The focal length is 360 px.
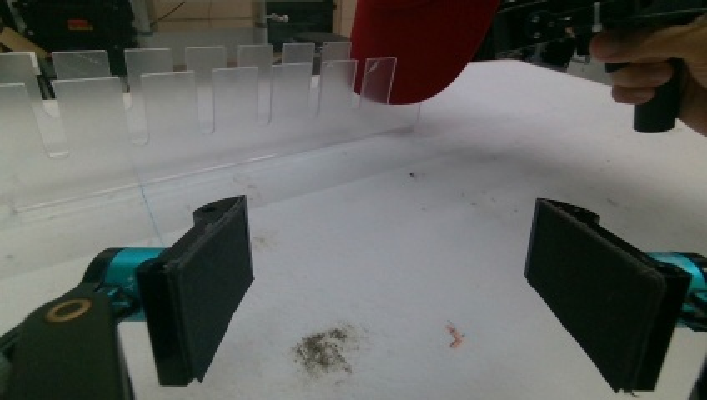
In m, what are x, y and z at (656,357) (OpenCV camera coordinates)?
(0.055, 0.029, 0.065)

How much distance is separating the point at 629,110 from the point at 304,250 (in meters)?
0.491

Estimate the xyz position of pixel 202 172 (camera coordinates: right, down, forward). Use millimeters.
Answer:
(-103, -19, 246)

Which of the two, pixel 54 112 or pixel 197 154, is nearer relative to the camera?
pixel 54 112

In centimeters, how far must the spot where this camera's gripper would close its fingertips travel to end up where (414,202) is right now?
13.1

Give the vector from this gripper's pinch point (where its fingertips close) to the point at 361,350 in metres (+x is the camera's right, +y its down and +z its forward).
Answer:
(-0.007, 0.053, 0.032)

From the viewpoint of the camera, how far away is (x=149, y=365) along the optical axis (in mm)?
127

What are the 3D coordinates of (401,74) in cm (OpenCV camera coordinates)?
(4.0, -10.6, 30.4)

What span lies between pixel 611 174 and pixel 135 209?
35.7 centimetres

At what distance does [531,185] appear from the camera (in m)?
0.274

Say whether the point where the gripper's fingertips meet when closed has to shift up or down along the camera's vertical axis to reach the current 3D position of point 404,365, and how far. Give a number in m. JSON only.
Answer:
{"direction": "down", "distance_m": 0.058}

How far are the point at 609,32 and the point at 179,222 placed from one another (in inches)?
11.38

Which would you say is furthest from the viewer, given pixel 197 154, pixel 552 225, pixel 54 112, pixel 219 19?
pixel 219 19

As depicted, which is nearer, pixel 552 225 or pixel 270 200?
pixel 552 225

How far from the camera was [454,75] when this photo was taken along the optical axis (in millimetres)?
298

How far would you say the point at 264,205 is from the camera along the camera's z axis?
222mm

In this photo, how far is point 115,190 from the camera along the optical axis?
0.722 feet

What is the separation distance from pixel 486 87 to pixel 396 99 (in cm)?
24.2

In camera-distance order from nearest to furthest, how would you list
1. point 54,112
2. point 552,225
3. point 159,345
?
point 159,345 → point 552,225 → point 54,112

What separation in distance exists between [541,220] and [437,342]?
80 mm

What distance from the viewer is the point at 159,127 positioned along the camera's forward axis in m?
0.215

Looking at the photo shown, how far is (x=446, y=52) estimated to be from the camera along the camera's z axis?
28.9cm

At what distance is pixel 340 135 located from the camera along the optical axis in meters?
0.300

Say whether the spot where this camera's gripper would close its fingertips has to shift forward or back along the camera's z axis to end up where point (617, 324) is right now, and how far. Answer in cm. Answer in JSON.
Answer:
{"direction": "back", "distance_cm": 4.4}

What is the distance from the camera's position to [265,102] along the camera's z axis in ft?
0.808

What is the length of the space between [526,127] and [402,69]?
162mm

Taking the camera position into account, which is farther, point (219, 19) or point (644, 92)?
point (219, 19)
